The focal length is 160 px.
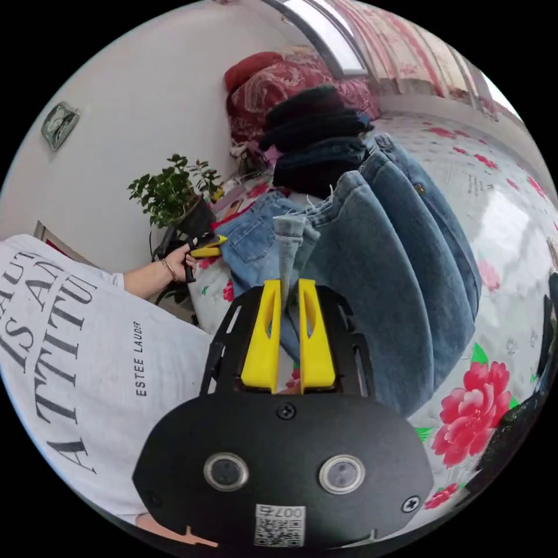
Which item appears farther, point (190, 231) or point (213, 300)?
point (190, 231)

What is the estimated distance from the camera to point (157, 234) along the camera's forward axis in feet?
3.12

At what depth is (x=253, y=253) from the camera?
460 mm

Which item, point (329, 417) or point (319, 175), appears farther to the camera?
point (319, 175)

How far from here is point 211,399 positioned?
4.7cm

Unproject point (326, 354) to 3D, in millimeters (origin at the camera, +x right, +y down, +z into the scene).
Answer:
(22, 30, 67)

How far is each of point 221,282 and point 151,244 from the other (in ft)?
2.86

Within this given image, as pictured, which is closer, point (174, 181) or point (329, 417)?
point (329, 417)

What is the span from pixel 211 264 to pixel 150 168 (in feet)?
2.73

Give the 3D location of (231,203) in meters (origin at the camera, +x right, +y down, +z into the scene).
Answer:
(-0.267, -0.468, 0.837)

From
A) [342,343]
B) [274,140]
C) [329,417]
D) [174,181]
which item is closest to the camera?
[329,417]

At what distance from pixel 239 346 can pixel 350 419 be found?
0.181 feet

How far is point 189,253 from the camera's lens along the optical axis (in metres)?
0.42

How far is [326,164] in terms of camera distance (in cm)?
44.1

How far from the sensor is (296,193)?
0.58 metres

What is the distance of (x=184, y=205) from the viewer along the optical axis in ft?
2.08

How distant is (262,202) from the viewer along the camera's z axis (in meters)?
0.50

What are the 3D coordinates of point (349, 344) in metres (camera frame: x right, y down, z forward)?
(0.034, 0.027, 0.070)

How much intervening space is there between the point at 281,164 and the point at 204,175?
0.38 metres

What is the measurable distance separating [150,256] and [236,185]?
783 mm

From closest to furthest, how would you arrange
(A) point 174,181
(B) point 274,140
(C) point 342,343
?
1. (C) point 342,343
2. (B) point 274,140
3. (A) point 174,181

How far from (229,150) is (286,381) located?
1.44 meters

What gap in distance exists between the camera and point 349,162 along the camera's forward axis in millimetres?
401
